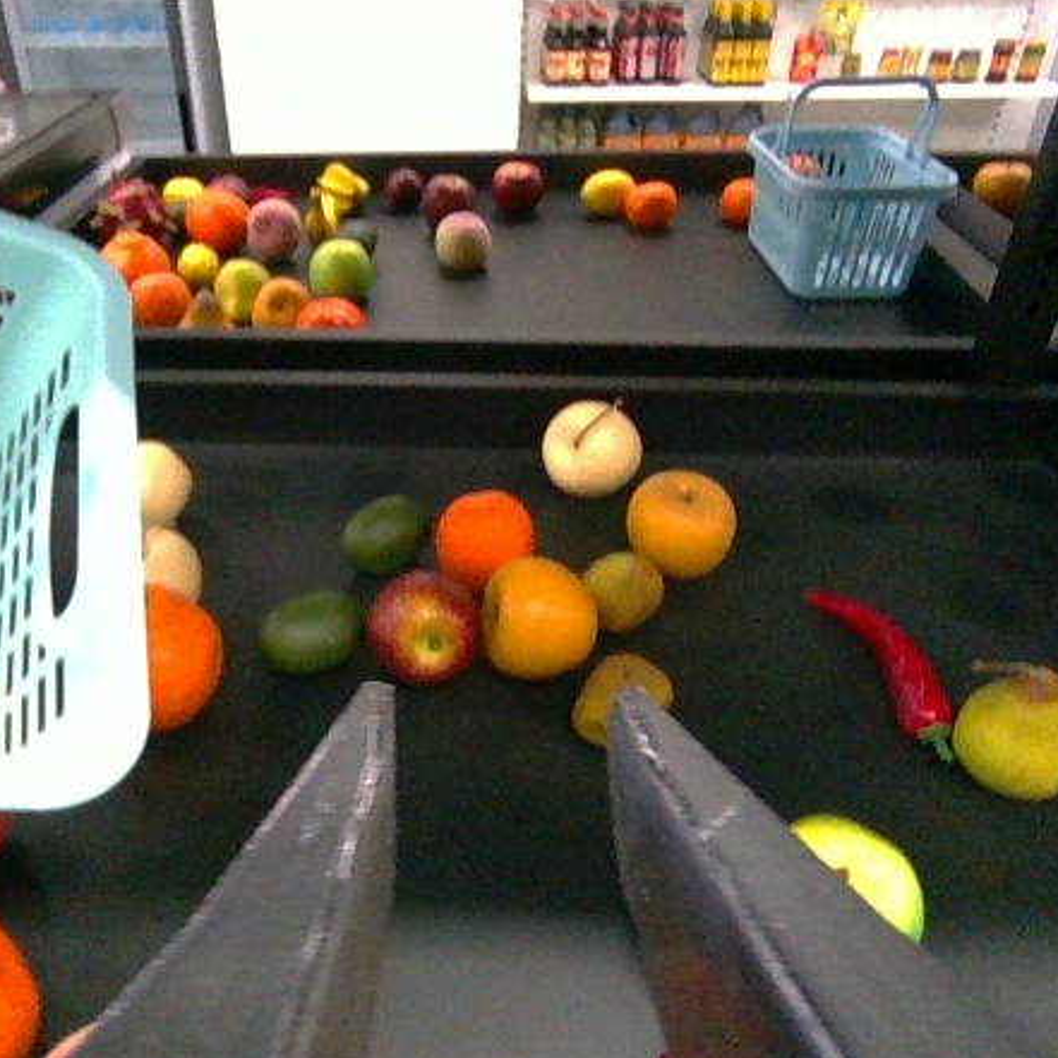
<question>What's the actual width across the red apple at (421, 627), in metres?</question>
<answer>0.078 metres</answer>
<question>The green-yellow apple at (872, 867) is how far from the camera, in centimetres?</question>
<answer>48.7 centimetres</answer>
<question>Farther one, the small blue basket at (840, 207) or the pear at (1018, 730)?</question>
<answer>the small blue basket</answer>
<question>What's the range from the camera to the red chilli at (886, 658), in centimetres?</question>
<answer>67.4 centimetres</answer>
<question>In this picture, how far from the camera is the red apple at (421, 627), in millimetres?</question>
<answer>664 millimetres</answer>
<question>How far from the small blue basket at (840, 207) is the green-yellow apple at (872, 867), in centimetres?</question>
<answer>90.7 centimetres</answer>
